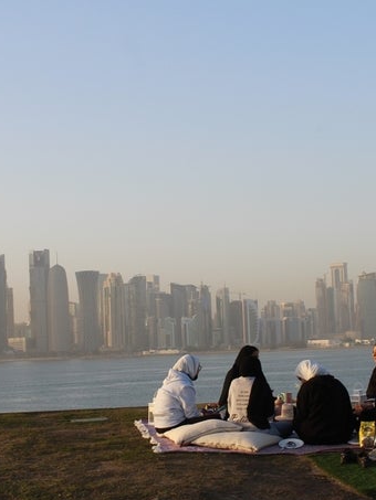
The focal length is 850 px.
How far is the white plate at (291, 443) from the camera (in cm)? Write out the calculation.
Opposite edges: (278, 444), (304, 444)
True span ≈ 29.6 cm
Span in the image = 304 - 278 = 26 px
Distance from the camera = focal length × true span / span in the image = 850 × 29.6 / 26 = 967.7 cm
